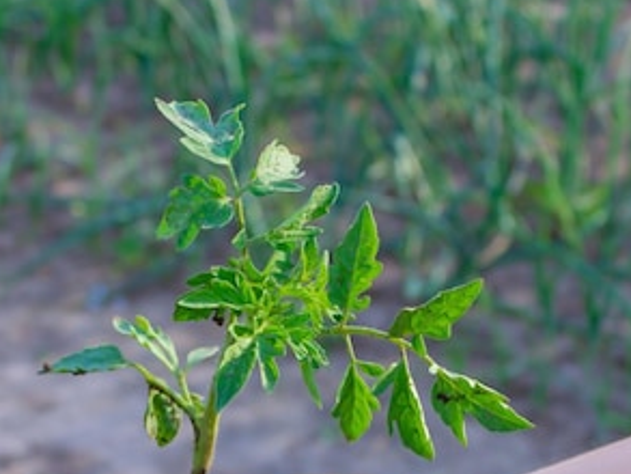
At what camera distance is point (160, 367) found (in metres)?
2.84

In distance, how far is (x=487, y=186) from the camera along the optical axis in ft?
9.47

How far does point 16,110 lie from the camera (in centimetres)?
338

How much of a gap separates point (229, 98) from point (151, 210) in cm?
24

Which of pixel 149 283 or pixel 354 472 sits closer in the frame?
pixel 354 472

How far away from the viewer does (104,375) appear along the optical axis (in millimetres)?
2841

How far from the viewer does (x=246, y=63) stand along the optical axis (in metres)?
3.23

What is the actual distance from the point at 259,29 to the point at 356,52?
861 millimetres

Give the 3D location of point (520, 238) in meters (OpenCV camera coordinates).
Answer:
(0.32, 0.00, 2.82)

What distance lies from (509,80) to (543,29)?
0.55ft

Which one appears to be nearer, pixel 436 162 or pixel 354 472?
pixel 354 472

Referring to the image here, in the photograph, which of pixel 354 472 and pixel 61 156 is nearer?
pixel 354 472

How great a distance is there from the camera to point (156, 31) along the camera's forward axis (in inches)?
130

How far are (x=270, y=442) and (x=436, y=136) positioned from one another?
2.65 ft

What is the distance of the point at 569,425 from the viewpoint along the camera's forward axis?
263 centimetres

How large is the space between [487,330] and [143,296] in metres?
0.59

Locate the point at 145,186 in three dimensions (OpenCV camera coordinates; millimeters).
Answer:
(-313, -93, 3284)

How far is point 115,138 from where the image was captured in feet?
11.5

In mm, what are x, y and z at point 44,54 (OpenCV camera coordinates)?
(-547, -367, 3600)

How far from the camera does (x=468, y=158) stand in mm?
2979

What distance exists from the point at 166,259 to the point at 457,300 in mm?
1741
